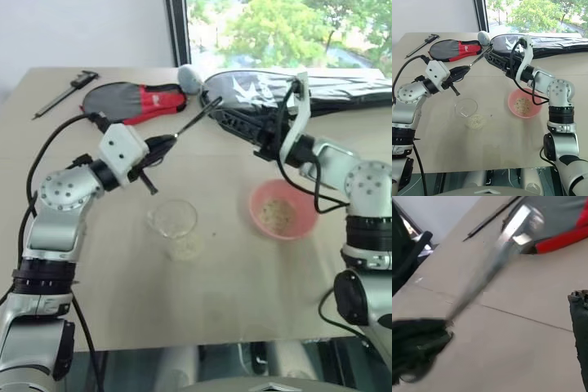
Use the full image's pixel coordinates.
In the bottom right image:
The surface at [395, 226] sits 40.9 inches from the camera.
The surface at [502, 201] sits 26.8 inches from the camera.
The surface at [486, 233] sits 24.4 inches from the camera.
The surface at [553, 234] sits 16.9 inches from the camera.
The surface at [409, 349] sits 8.2 inches from the camera.
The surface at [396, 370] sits 8.4 inches from the camera.
